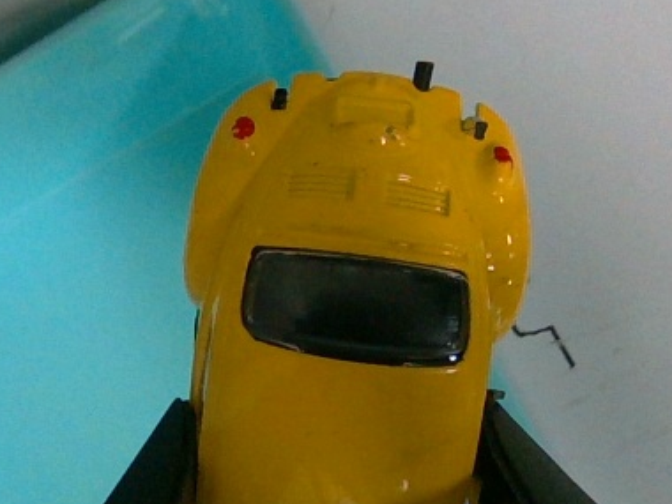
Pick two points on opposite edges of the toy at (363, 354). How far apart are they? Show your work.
True size ~ 3.5 cm
Edges: (196, 340), (488, 366)
Apparent size = sqrt((488 - 196)**2 + (366 - 340)**2) = 293 px
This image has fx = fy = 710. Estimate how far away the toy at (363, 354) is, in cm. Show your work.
Distance = focal length * true size / apparent size = 710 * 3.5 / 293 = 8.5 cm
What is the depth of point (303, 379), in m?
0.081
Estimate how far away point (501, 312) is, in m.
0.089
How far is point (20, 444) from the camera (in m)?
0.313
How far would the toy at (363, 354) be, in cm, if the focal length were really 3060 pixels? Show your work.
Distance = focal length * true size / apparent size = 3060 * 3.5 / 293 = 36.6 cm
